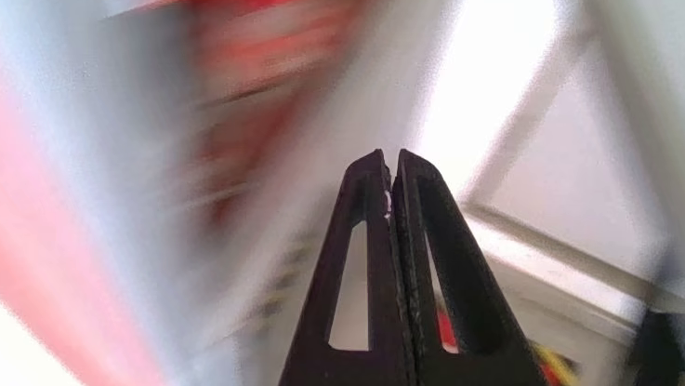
[request] I want the depth gap: how far behind the spot at pixel column 255, row 323 is the spot at pixel column 579, row 221?
A) 42.4 centimeters
B) 79.0 centimeters
[reply] B
[request] Say whether the spot at pixel column 505, row 59 sits closer to the lens than the spot at pixel column 526, row 152 does.
A) Yes
B) No
[reply] A
[request] distance from camera to the spot at pixel column 481, row 188?
A) 80.7 centimeters
B) 292.5 centimeters
C) 124.0 centimeters
D) 190.4 centimeters
[reply] C
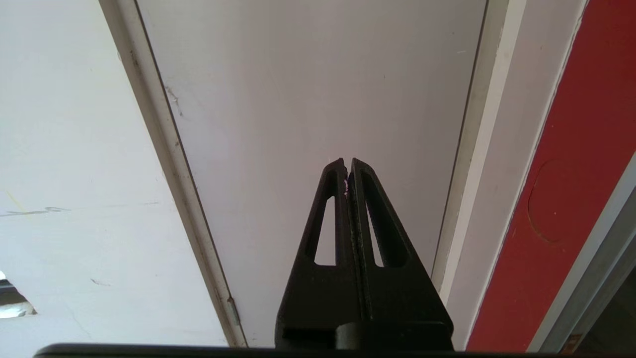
[request] I want the depth gap: how far behind the spot at pixel column 270, row 182 is the spot at pixel column 25, row 331?
A) 4.1 centimeters
B) 17.0 centimeters
C) 8.3 centimeters
[reply] B
[request] Say whether the spot at pixel column 503, row 311 sits closer to the lens than the spot at pixel column 323, row 153 does.
A) Yes
B) No
[reply] B
[request] distance from camera to the spot at pixel column 232, row 103?
A) 11.9 centimeters
B) 5.5 centimeters
C) 25.4 centimeters
D) 54.3 centimeters
[reply] D
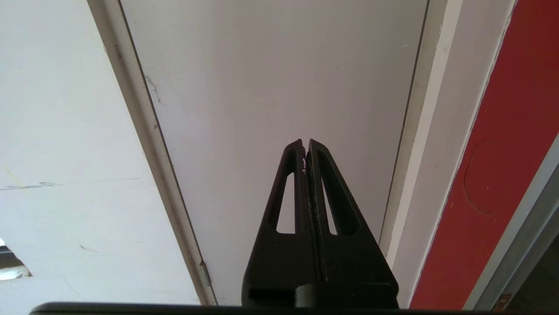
[request] Say whether the spot at pixel column 540, row 264 sits closer to the lens than the spot at pixel column 84, row 246 does.
A) Yes
B) No
[reply] A
[request] distance from camera to the spot at pixel column 207, row 137?
A) 239.2 centimeters
B) 119.4 centimeters
C) 59.6 centimeters
D) 479.3 centimeters
[reply] C
